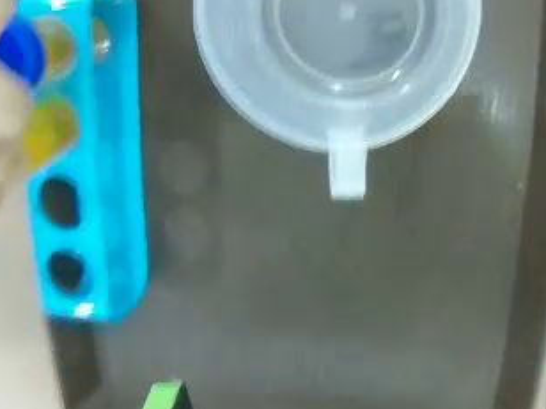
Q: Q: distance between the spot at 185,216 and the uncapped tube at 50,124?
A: ~0.108 m
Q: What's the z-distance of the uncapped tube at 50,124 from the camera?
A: ~0.271 m
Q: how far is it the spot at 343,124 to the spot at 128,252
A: ~0.163 m
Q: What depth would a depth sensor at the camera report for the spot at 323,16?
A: ~0.312 m
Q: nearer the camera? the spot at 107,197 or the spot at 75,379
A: the spot at 107,197
